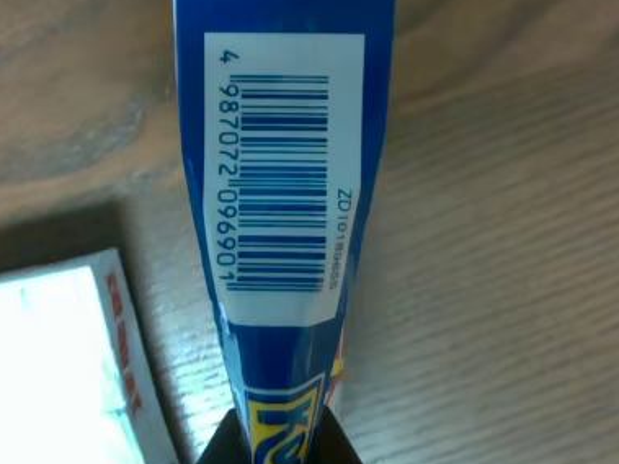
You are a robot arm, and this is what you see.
Query: How far is it from the spot at <22, 316> over to the spot at <250, 423> in centimeters? Use a full sentence.
Result: The Euclidean distance from the spot at <22, 316> to the spot at <250, 423> measures 10.0cm.
Query: distance camera the spot at <441, 174>
Measure in centimeters. Use a full sentence.
Result: From the lens, the spot at <441, 174> is about 16.8cm away.
Query: depth from camera for the spot at <22, 316>
Measure in centimeters. Use a full sentence.
Result: In this image, the depth of the spot at <22, 316> is roughly 14.0cm.
Query: Which is closer to where the photo was taken from, the spot at <250, 423> or the spot at <85, 443>? Use a full sentence.
Result: The spot at <250, 423> and the spot at <85, 443> differ in depth, and the closer of them is the spot at <250, 423>.
Query: is the camera less than 23cm away from the spot at <603, 136>
(Y/N)
Result: Y.
Query: What distance separates the spot at <177, 156> from the camera in centimeters? Use a full sentence.
Result: Along the camera's viewing axis, the spot at <177, 156> is 16.1cm out.
